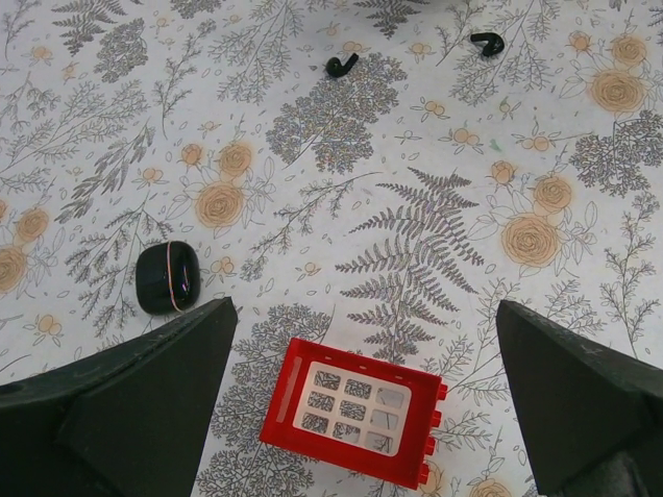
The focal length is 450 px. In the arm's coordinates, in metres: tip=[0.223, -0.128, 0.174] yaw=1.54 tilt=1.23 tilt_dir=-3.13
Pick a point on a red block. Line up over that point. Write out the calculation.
Red block: at (353, 416)
Going straight down, the gripper lands at: (392, 363)
Offset right in the picture ≈ -0.027 m
Offset up in the picture ≈ -0.031 m
Picture right, in the arm's axes = (cos(yaw), sin(yaw)) = (cos(1.54), sin(1.54)) = (0.031, 1.000)
Picture up, in the arm's axes = (-sin(yaw), cos(yaw)) = (-1.000, 0.031)
Move = offset right * picture right + offset up * picture up = -0.027 * (0.031, 1.000) + (-0.031) * (-1.000, 0.031) = (0.030, -0.028) m
Goal = tip + move = (0.223, -0.128) + (0.030, -0.028) = (0.253, -0.156) m
Distance to move = sqrt(0.030^2 + (-0.028)^2) = 0.041 m
Lined up before moving (within 0.02 m)? 0.041 >= 0.02, so no
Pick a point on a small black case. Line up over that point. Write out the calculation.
Small black case: at (167, 268)
Going straight down, the gripper lands at: (392, 363)
Offset right in the picture ≈ -0.156 m
Offset up in the picture ≈ 0.066 m
Picture right, in the arm's axes = (cos(yaw), sin(yaw)) = (cos(1.54), sin(1.54)) = (0.031, 1.000)
Picture up, in the arm's axes = (-sin(yaw), cos(yaw)) = (-1.000, 0.031)
Move = offset right * picture right + offset up * picture up = -0.156 * (0.031, 1.000) + 0.066 * (-1.000, 0.031) = (-0.071, -0.154) m
Goal = tip + move = (0.223, -0.128) + (-0.071, -0.154) = (0.152, -0.282) m
Distance to move = sqrt((-0.071)^2 + (-0.154)^2) = 0.170 m
Lined up before moving (within 0.02 m)? 0.170 >= 0.02, so no
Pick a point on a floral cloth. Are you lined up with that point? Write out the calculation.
Floral cloth: at (446, 182)
Going straight down, the gripper lands at: (392, 363)
Offset right in the picture ≈ 0.043 m
Offset up in the picture ≈ 0.135 m
Picture right, in the arm's axes = (cos(yaw), sin(yaw)) = (cos(1.54), sin(1.54)) = (0.031, 1.000)
Picture up, in the arm's axes = (-sin(yaw), cos(yaw)) = (-1.000, 0.031)
Move = offset right * picture right + offset up * picture up = 0.043 * (0.031, 1.000) + 0.135 * (-1.000, 0.031) = (-0.134, 0.047) m
Goal = tip + move = (0.223, -0.128) + (-0.134, 0.047) = (0.089, -0.081) m
Distance to move = sqrt((-0.134)^2 + 0.047^2) = 0.142 m
Lined up (within 0.02 m)? 0.142 >= 0.02, so no
